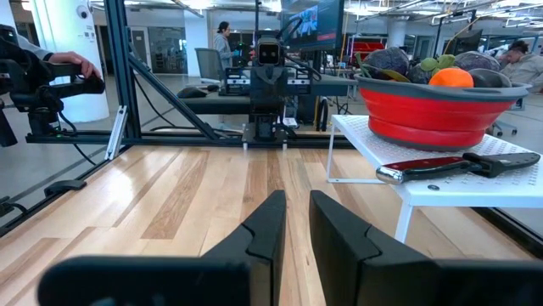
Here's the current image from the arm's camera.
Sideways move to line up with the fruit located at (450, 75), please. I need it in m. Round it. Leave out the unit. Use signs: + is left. -0.18
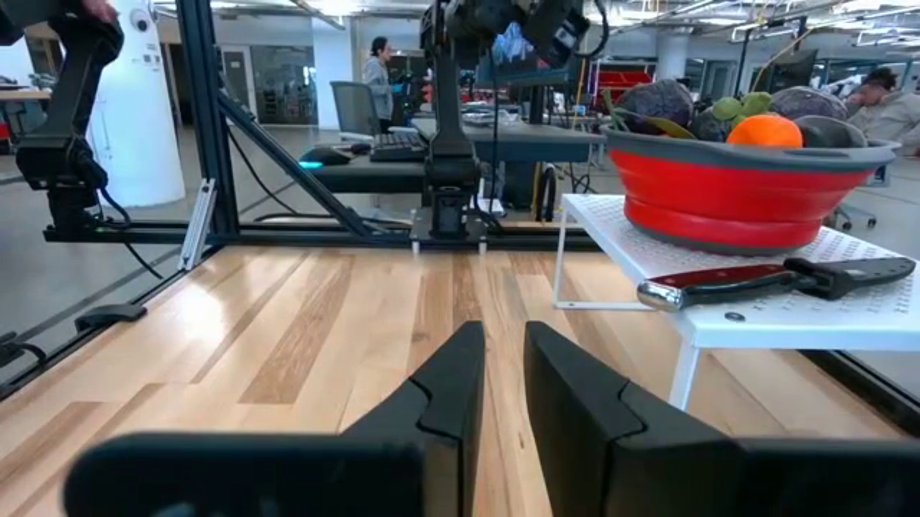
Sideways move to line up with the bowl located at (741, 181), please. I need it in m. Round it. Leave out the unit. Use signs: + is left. -0.16
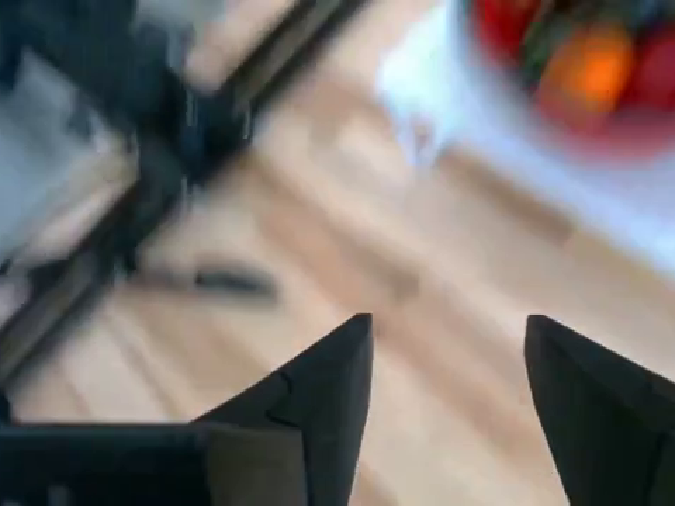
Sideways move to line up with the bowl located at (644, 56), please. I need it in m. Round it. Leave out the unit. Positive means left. -0.11
